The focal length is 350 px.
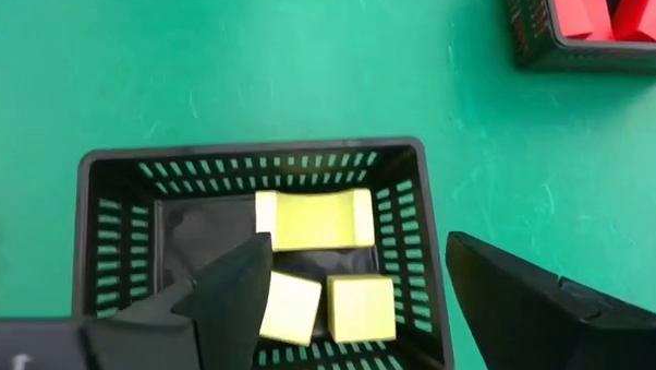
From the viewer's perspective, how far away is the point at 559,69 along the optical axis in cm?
23.3

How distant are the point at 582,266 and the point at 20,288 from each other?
31.1 cm

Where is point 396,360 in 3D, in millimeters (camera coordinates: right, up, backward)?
(30, -77, -154)

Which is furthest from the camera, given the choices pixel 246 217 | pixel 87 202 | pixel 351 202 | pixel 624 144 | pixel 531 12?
pixel 624 144

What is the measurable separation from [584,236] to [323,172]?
172 millimetres

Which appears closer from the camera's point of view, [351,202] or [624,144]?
[351,202]

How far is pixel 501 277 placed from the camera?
0.077m

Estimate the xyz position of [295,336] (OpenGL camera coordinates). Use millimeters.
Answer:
(-14, -65, -151)

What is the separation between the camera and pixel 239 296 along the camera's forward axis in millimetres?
75

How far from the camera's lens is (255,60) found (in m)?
0.216

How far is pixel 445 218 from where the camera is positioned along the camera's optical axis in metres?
0.209

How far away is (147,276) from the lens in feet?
0.584

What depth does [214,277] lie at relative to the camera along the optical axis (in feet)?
0.238

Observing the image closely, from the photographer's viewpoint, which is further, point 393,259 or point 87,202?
point 393,259

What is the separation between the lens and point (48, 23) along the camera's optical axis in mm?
205

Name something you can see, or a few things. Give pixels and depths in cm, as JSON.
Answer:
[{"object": "yellow tray", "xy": [317, 222], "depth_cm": 17.8}]

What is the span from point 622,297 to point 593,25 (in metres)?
0.171

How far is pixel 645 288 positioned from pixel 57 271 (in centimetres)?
33.6
